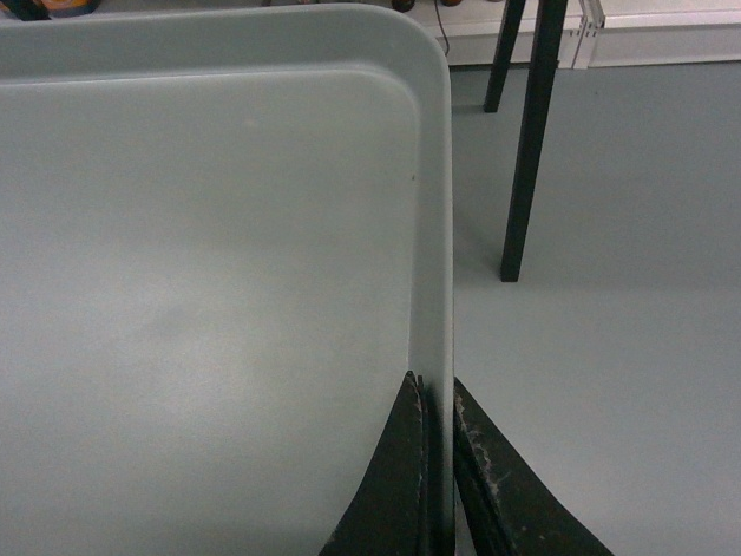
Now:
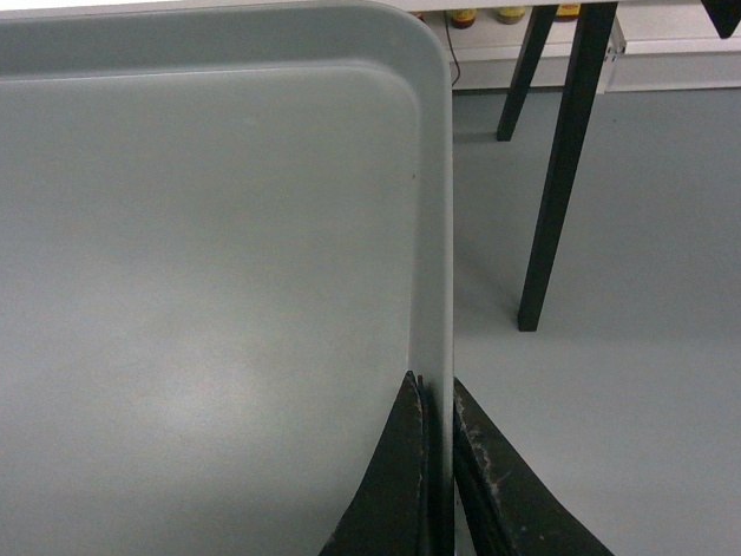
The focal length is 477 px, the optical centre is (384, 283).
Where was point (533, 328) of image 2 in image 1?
[515, 279]
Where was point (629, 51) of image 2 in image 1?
[608, 26]
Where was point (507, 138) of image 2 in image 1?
[494, 110]
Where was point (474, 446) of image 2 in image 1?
on the gripper
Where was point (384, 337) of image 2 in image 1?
moved
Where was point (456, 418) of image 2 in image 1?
on the gripper
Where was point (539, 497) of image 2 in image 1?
on the gripper
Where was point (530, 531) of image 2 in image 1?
on the gripper
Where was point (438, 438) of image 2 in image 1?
on the gripper
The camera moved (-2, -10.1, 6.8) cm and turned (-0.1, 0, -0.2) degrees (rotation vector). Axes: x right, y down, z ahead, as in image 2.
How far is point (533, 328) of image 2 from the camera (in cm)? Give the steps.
Match in image 1: (515, 279)
Lens distortion: small
Without the rotation = (515, 279) rotated by (0.1, 0, 0.2) degrees = (515, 279)
Parallax in y = 279 − 328 = -49 px
Pixels from centre = 279 − 283 = -4 px
Depth = (focal length × move down − pixels from centre × move ahead) / parallax = (477 × (-10.1) − (-4) × 6.8) / (-49) = (-4817.7 − (-27.2)) / (-49) = -4790.5 / (-49) = 97.8 cm
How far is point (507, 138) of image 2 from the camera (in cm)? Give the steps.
Match in image 1: (494, 110)
Lens distortion: small
Without the rotation = (494, 110) rotated by (0.1, 0, 0.2) degrees = (495, 109)
Parallax in y = 109 − 138 = -29 px
Pixels from centre = 109 − 283 = -174 px
Depth = (focal length × move down − pixels from centre × move ahead) / parallax = (477 × (-10.1) − (-174) × 6.8) / (-29) = (-4817.7 − (-1183.2)) / (-29) = -3634.5 / (-29) = 125.3 cm
